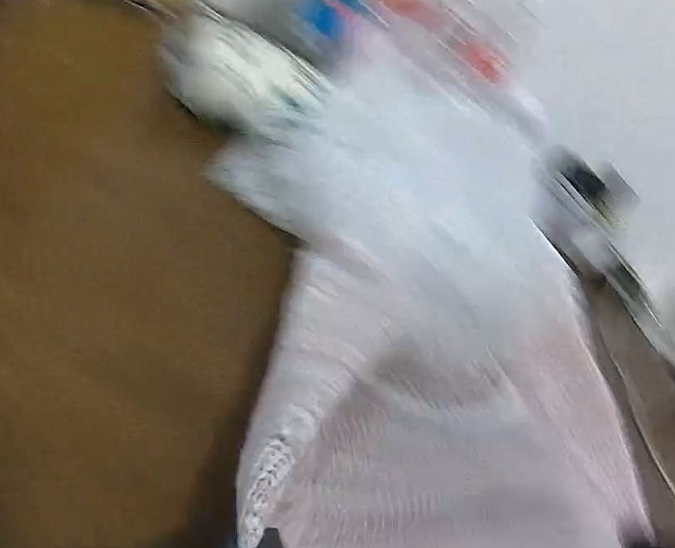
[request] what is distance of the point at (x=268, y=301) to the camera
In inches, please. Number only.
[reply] 10.4
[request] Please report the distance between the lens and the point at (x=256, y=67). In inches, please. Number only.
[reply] 14.2
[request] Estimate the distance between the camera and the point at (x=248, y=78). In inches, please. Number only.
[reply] 13.9
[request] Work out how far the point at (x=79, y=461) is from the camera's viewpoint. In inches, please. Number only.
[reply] 5.9
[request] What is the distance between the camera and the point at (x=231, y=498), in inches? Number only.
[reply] 6.8
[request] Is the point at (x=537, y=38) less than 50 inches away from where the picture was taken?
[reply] yep
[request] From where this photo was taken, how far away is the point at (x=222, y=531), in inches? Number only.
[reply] 6.4
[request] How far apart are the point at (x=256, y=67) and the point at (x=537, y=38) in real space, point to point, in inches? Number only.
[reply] 19.8
